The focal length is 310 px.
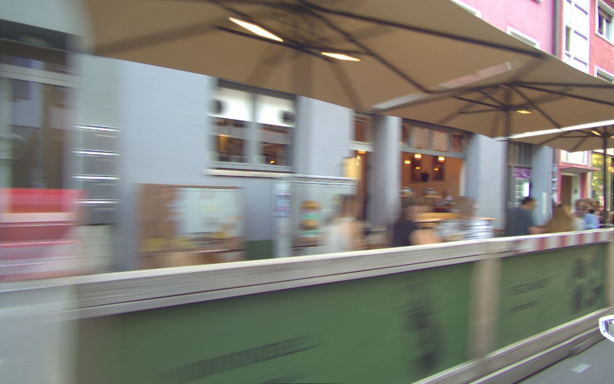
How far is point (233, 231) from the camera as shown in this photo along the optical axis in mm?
4999

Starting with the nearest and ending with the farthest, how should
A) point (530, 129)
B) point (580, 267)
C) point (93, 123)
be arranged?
1. point (580, 267)
2. point (93, 123)
3. point (530, 129)

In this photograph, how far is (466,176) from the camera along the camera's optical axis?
9249 millimetres

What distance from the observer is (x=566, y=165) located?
11.2 meters

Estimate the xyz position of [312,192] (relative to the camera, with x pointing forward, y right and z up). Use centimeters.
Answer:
(560, 6, 3)

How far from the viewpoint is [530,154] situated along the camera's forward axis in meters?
11.3

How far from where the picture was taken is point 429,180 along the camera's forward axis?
453 inches

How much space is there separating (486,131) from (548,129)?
40.5 inches

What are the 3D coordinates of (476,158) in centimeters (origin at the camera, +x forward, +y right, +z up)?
(903, 480, 99)

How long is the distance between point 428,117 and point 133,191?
490 cm

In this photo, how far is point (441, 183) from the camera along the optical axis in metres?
11.1

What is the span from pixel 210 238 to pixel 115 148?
1.82 metres

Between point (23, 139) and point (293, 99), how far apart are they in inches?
170

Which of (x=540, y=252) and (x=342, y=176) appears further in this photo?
(x=342, y=176)

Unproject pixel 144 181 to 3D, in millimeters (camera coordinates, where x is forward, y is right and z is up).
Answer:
(4718, -2471, 177)

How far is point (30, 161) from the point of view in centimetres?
453

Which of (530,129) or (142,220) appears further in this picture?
(530,129)

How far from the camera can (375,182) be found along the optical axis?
24.7ft

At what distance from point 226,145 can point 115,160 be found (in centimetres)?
587

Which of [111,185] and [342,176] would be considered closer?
[111,185]

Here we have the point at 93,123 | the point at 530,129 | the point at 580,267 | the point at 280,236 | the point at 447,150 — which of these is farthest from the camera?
the point at 447,150

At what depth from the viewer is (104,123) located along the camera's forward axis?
439 centimetres

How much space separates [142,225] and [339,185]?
10.9 ft
